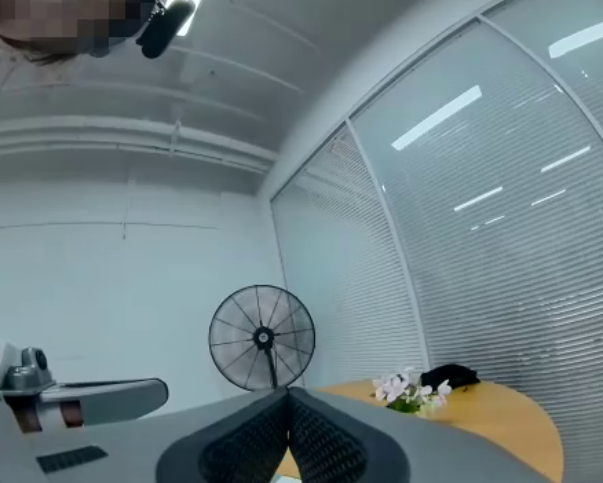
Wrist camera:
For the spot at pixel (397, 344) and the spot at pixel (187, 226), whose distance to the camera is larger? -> the spot at pixel (187, 226)
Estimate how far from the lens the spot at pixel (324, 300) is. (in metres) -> 1.46 m
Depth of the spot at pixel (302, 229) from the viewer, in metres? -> 1.76 m
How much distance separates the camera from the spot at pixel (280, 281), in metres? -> 1.90 m
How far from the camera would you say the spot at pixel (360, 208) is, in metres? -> 1.32 m
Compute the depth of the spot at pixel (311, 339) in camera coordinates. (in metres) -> 1.39 m
